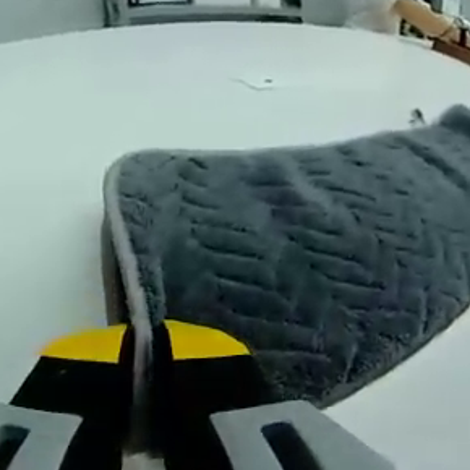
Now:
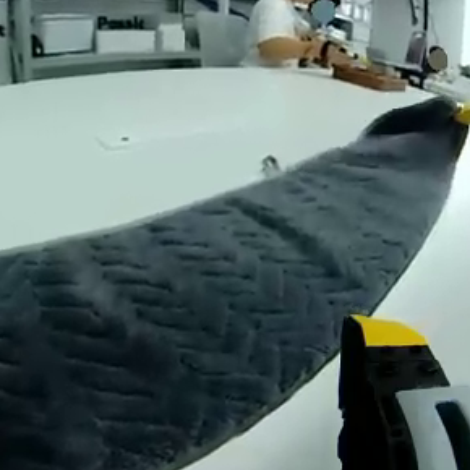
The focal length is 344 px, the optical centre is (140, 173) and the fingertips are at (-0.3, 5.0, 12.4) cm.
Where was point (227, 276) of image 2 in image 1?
[414, 197]
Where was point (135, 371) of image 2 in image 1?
[366, 266]
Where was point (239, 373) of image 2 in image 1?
[442, 275]
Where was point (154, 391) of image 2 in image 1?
[385, 284]
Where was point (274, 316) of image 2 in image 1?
[454, 234]
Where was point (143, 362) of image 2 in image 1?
[371, 258]
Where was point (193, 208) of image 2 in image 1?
[368, 140]
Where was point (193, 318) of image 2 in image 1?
[399, 226]
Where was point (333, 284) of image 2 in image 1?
out of view
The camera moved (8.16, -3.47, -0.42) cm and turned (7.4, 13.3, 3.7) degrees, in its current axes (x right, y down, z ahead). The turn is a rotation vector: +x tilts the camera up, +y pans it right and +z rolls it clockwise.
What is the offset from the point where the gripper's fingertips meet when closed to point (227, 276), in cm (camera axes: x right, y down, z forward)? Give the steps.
In image 1: (414, 197)
Lens distortion: too large to triangulate
Estimated depth ≈ 20.7 cm
Right of the camera ≈ 5.6 cm
Down from the camera ≈ 6.6 cm
From the fingertips = (right, down, depth) - fingertips = (5.6, 6.6, 20.7) - (-0.3, 5.0, 12.4) = (5.9, 1.6, 8.3) cm
Between the fingers? no
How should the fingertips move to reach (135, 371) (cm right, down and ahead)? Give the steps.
In image 1: (366, 266)
Lens distortion: too large to triangulate
Estimated depth ≈ 14.4 cm
Right of the camera ≈ -0.2 cm
Down from the camera ≈ 9.4 cm
From the fingertips = (right, down, depth) - fingertips = (-0.2, 9.4, 14.4) - (-0.3, 5.0, 12.4) = (0.1, 4.4, 2.0) cm
Between the fingers? no
